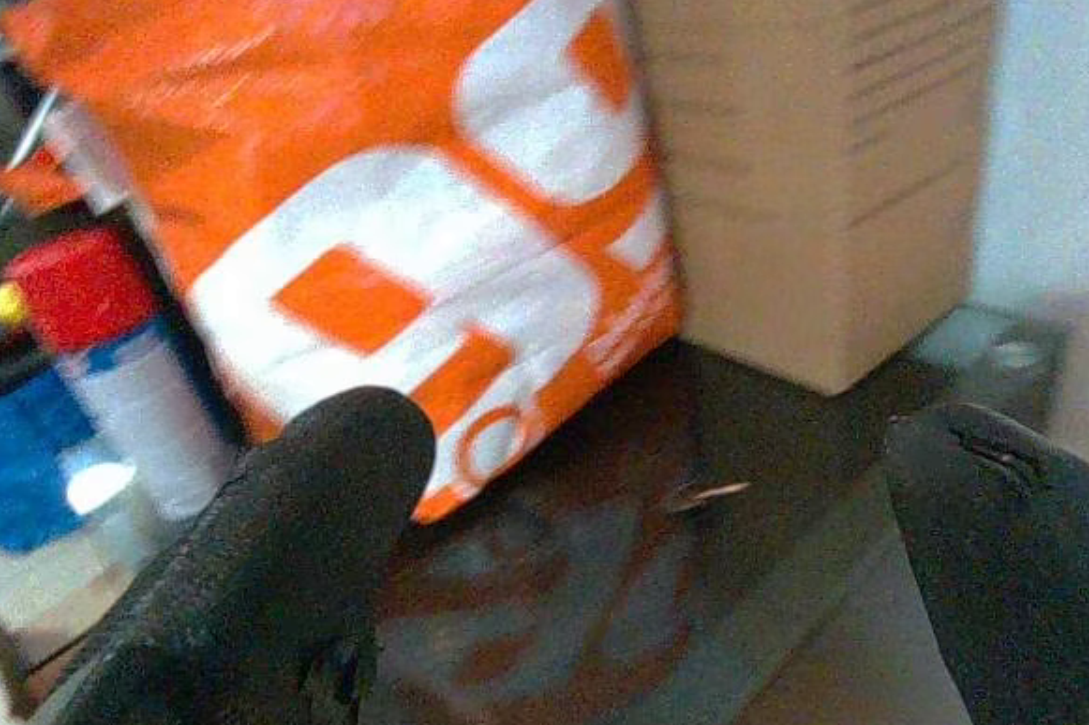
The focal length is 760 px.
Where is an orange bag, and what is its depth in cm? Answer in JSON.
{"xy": [377, 133], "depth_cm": 37.5}
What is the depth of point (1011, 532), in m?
0.07
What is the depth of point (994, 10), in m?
0.46
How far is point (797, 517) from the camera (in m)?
0.44
